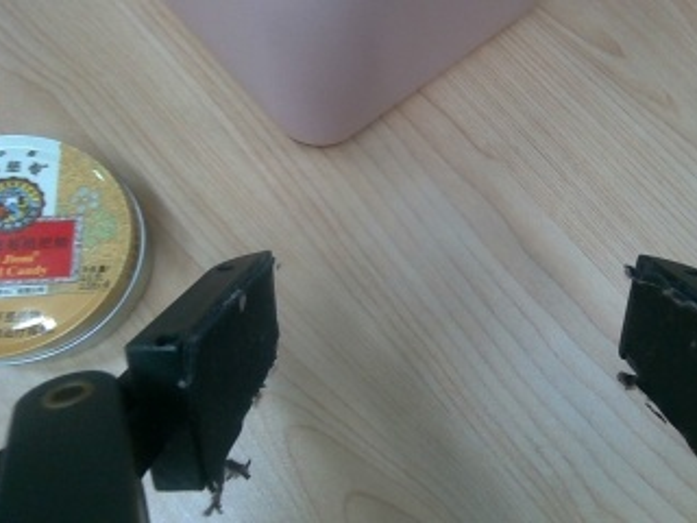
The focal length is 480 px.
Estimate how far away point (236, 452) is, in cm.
15.4
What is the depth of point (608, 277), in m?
0.195
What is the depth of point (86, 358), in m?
0.153
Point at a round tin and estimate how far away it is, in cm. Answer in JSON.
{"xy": [44, 260], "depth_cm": 13.8}
